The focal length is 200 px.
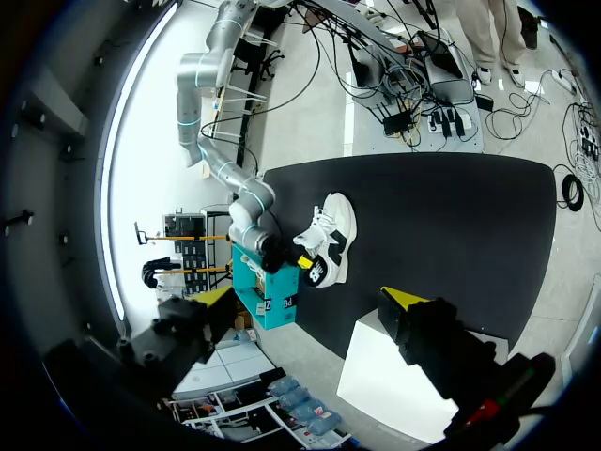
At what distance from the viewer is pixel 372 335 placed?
14.05 inches

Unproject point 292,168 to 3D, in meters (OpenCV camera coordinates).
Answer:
(-0.053, -0.227, 0.837)

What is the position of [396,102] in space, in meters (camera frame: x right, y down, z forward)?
(0.602, -0.773, 1.026)

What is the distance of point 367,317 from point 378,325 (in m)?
0.04

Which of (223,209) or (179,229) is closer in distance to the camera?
(179,229)

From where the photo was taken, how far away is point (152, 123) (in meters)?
2.31

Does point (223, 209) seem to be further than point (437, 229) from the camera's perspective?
Yes

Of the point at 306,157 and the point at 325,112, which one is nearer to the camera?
the point at 325,112

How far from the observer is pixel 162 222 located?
2455 mm

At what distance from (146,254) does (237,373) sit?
249.1 centimetres

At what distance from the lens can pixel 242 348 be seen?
113.96 inches

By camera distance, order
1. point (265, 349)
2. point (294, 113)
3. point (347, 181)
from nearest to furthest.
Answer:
point (347, 181), point (294, 113), point (265, 349)

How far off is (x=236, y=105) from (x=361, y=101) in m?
3.11

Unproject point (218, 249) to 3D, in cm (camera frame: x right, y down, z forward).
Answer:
(-156.3, 51.5, 331.8)

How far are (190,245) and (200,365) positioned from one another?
200.5cm

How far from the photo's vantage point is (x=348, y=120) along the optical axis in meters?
1.48

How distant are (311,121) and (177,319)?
215.4 cm

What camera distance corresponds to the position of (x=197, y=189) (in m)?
3.04

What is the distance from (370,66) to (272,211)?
110.5 centimetres

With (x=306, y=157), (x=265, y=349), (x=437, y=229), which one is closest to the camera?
(x=437, y=229)

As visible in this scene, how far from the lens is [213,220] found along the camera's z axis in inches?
127.80

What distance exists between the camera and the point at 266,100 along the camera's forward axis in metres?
2.81

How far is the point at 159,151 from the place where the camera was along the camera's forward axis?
8.201ft
